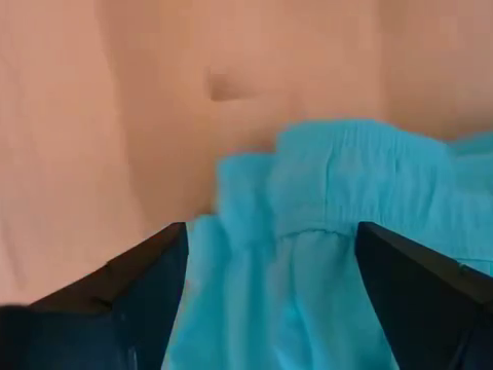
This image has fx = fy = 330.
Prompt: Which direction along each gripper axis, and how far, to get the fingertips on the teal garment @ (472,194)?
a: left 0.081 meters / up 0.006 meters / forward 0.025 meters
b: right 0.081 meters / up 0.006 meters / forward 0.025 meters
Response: b

